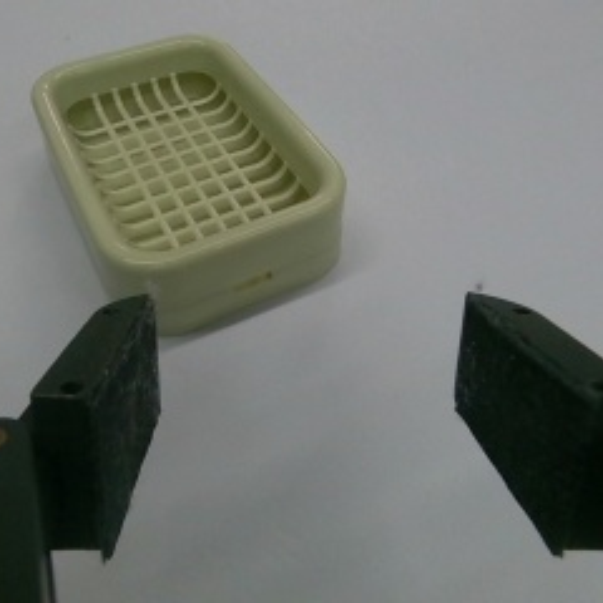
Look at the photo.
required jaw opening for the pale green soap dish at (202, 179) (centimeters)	8.6
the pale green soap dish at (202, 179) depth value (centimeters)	21.1
